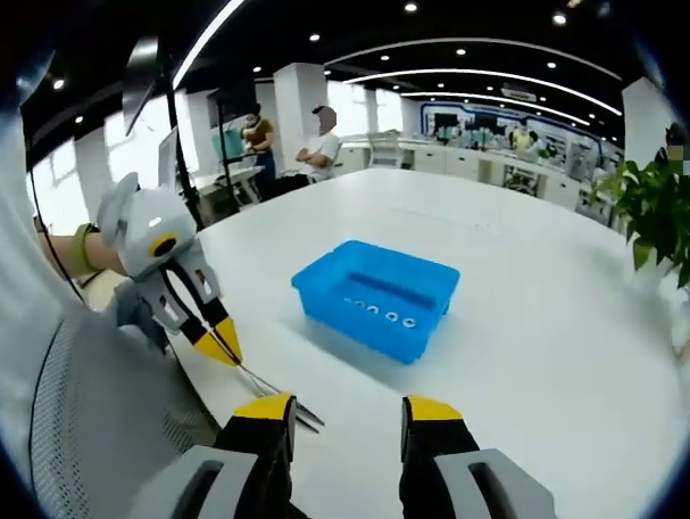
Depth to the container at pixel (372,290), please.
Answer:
32.2 cm
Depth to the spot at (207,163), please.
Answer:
362.7 cm
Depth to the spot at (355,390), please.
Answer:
20.1 cm
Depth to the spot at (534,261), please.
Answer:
36.0 cm
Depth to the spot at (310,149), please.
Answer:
206.6 cm
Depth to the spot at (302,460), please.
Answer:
14.3 cm
